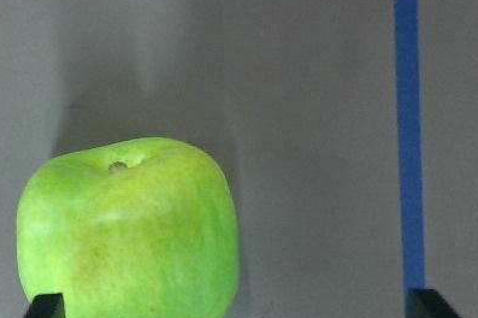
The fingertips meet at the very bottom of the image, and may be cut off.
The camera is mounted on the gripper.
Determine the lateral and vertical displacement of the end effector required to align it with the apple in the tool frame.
About 4.0 centimetres left and 0.5 centimetres up.
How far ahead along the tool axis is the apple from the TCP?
Around 2.7 centimetres to go.
